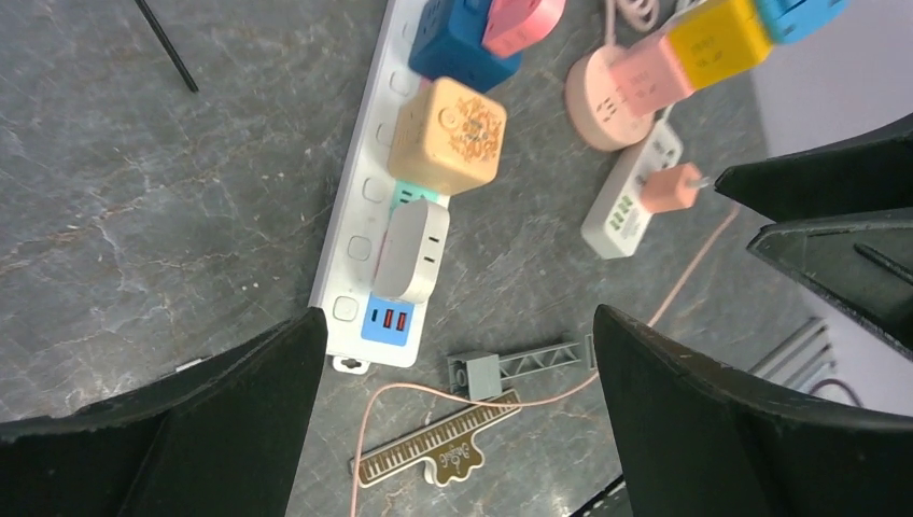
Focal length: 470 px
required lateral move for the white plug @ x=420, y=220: Left
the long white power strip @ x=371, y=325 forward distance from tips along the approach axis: 3 inches
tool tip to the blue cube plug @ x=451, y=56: 9 inches
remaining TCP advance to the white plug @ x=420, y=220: 5 inches
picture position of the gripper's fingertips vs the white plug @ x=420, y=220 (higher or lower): Lower
